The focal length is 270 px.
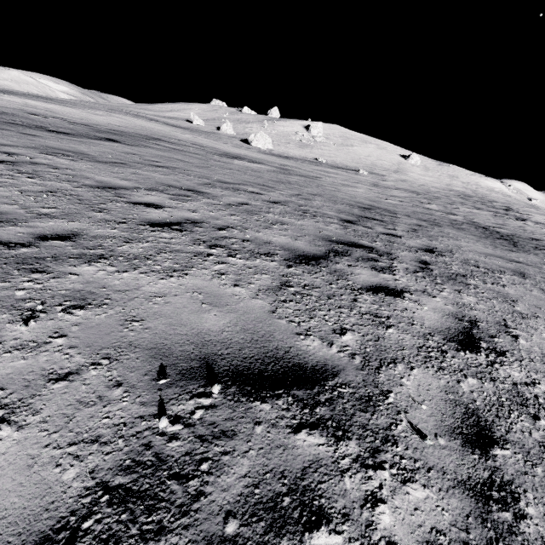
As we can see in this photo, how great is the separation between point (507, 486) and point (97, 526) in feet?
6.54

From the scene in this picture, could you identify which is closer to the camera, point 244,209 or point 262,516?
point 262,516

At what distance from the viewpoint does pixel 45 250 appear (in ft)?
8.73

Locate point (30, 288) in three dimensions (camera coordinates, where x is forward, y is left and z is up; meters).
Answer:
(2.10, 1.87, -0.12)

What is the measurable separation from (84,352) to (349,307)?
93.2 inches

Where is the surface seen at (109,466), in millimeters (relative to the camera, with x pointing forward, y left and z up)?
(1177, 704, -837)

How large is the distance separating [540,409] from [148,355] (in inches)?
116

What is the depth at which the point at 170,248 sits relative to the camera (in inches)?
131

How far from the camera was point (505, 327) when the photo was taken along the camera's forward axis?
340 cm

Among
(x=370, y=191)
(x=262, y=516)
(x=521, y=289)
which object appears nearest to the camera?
(x=262, y=516)

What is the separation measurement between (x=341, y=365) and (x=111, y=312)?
70.4 inches

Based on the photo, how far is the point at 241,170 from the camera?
13.0 meters

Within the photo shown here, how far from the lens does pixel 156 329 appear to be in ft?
6.55

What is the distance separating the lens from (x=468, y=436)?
1.73 meters

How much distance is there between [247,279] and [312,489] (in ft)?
6.71

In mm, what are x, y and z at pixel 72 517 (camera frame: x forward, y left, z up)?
(1015, 744, -912)

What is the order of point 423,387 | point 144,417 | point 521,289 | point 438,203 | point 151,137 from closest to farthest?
point 144,417 < point 423,387 < point 521,289 < point 151,137 < point 438,203

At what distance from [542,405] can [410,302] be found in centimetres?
150

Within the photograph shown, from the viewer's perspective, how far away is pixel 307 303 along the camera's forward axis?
2.84 m

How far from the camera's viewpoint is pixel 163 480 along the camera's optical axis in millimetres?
1169

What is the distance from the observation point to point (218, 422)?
145 centimetres

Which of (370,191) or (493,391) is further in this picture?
(370,191)

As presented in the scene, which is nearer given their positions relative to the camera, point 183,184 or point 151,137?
point 183,184
